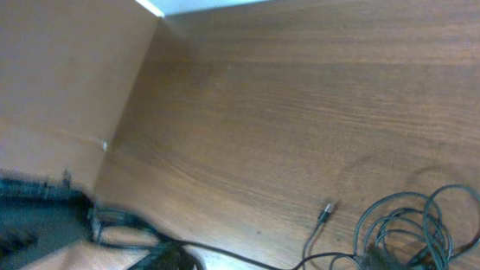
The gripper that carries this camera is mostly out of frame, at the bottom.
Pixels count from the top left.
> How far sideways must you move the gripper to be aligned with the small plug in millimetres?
74 millimeters right.
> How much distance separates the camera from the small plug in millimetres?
Around 413 millimeters.
